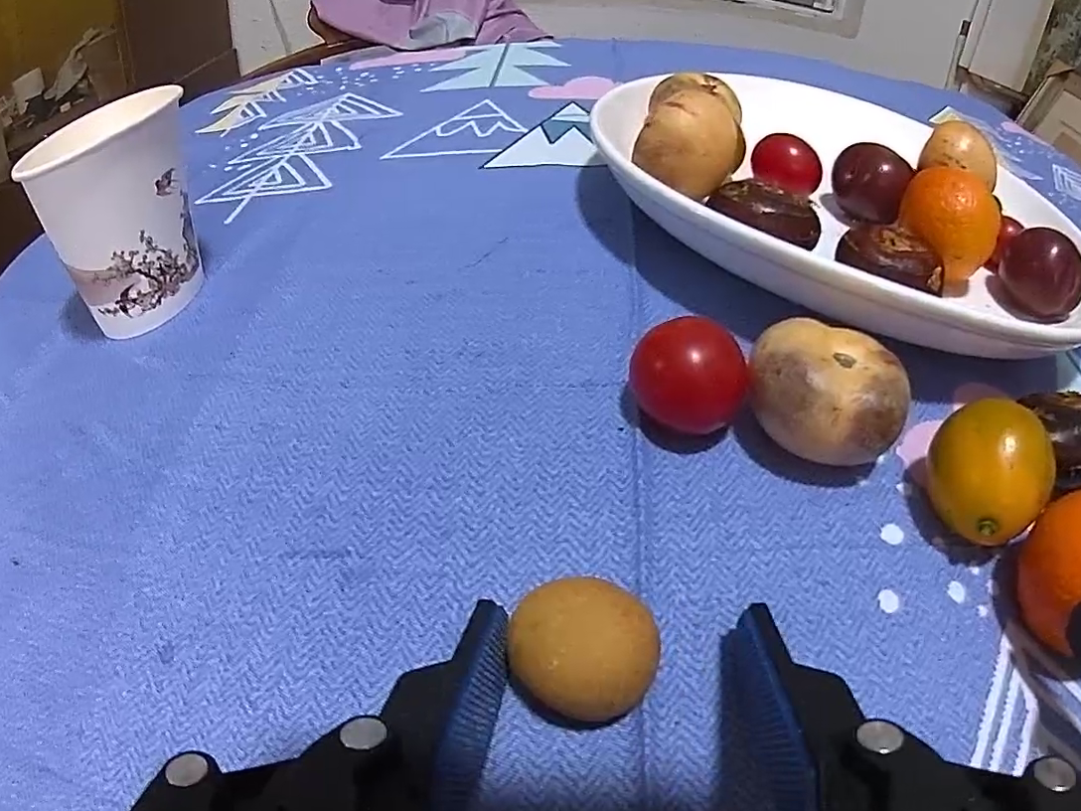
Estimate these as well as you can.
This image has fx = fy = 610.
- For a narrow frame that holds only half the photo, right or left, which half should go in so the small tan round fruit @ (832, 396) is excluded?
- Left
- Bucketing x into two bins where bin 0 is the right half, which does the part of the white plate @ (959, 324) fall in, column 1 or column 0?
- Column 0
